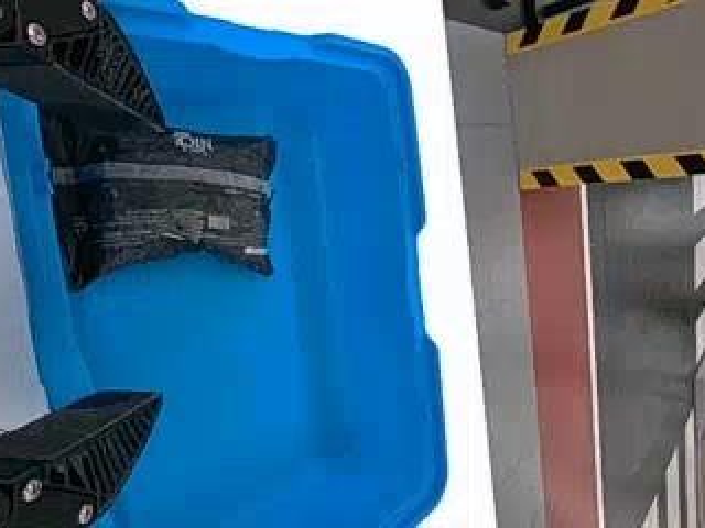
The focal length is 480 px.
Question: What is the depth value of the black packet at pixel x=175, y=199, in m? Digits only.
Answer: 0.237

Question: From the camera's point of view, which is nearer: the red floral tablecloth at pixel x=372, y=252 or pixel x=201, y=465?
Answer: not in view

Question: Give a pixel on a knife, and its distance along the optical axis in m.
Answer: not visible

Question: Relative to the camera, is pixel x=241, y=335 farther off than pixel x=481, y=355?
Answer: nope

